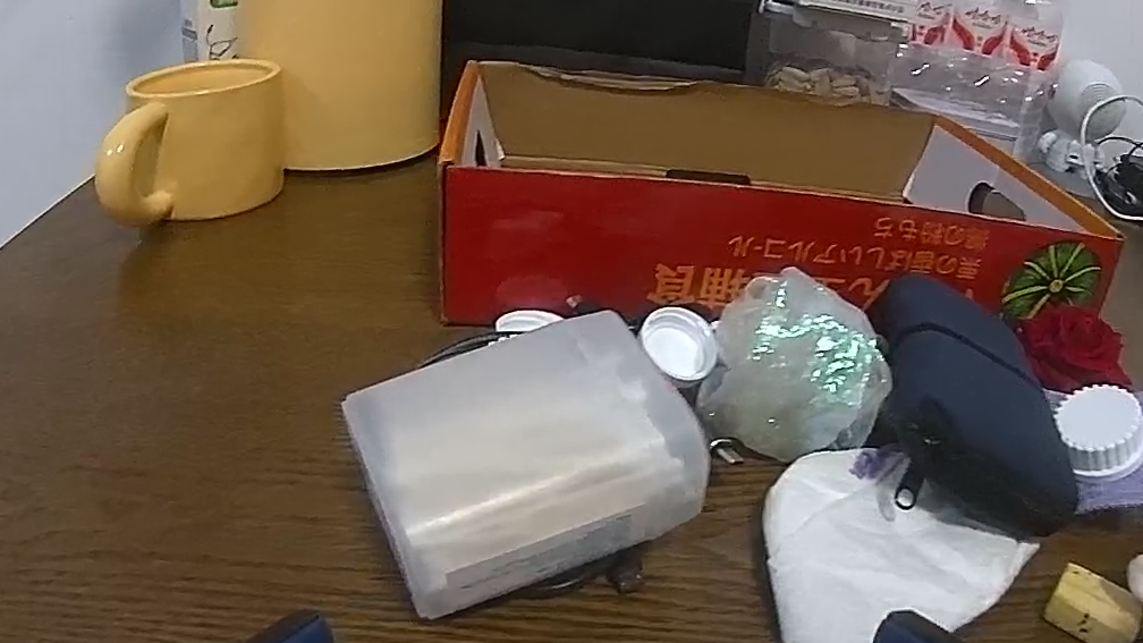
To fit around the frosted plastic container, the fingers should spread 9 cm.
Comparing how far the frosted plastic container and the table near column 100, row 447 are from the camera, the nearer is the frosted plastic container.
